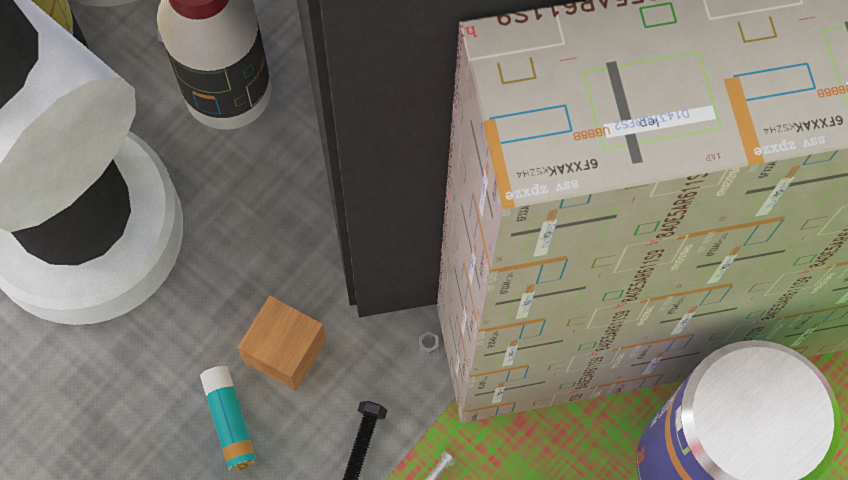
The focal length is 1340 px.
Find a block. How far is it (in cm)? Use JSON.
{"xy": [282, 343], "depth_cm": 65.3}
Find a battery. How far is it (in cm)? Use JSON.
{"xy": [228, 418], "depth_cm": 65.6}
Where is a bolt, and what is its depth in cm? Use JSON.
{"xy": [363, 437], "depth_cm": 66.0}
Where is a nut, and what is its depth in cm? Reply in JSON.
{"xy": [423, 337], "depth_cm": 68.1}
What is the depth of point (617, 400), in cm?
67.7
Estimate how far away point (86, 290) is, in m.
0.655
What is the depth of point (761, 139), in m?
0.390
